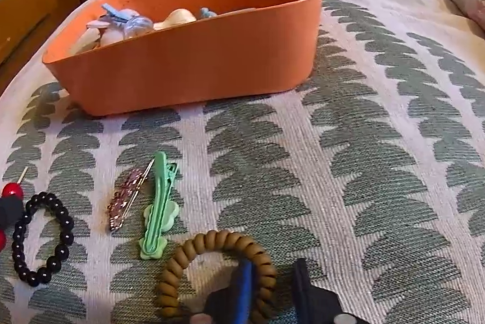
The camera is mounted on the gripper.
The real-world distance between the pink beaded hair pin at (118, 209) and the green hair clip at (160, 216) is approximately one inch.
